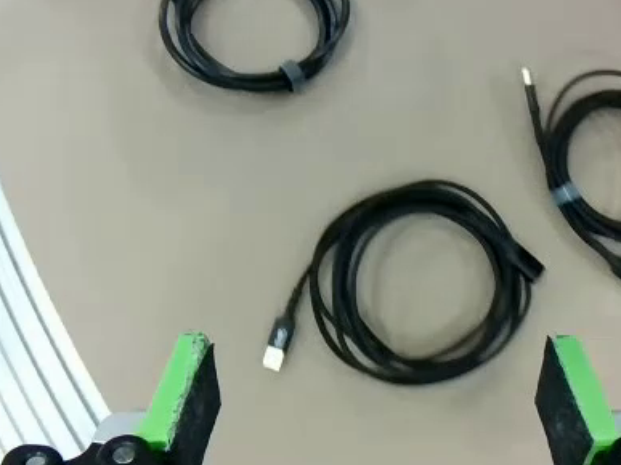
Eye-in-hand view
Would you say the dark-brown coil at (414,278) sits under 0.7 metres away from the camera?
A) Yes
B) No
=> A
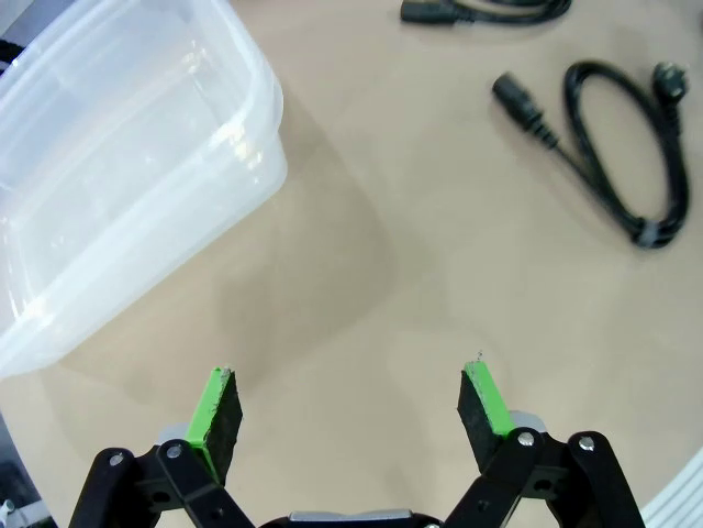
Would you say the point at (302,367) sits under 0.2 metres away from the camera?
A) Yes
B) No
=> B
